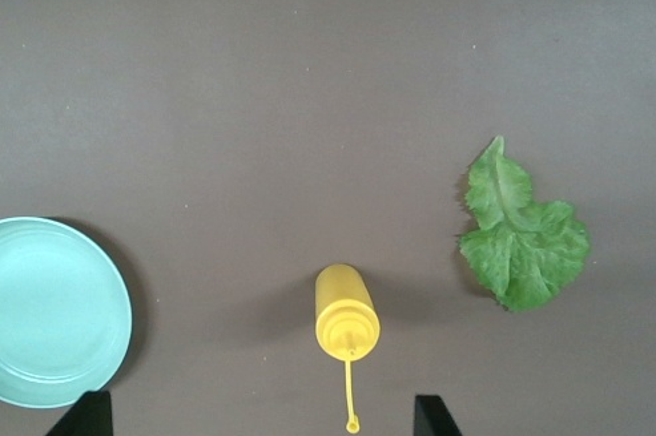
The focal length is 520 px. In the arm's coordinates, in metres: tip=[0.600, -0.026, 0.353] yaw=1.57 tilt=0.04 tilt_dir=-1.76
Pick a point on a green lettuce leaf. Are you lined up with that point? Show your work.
Green lettuce leaf: pixel (527, 250)
Going straight down, the gripper lands at: (301, 239)
Error right in the picture ≈ 0.223 m
Error up in the picture ≈ -0.011 m
Picture right, in the arm's axes = (cos(yaw), sin(yaw)) = (cos(1.57), sin(1.57)) = (0.001, 1.000)
Picture up, in the arm's axes = (-sin(yaw), cos(yaw)) = (-1.000, 0.001)
Move = error right × picture right + error up × picture up = 0.223 × (0.001, 1.000) + (-0.011) × (-1.000, 0.001) = (0.011, 0.223) m
Target = tip + move = (0.600, -0.026) + (0.011, 0.223) = (0.611, 0.197) m
Distance to move = √(0.011² + 0.223²) = 0.223 m
Lined up (within 0.02 m)? 0.223 ≥ 0.02, so no
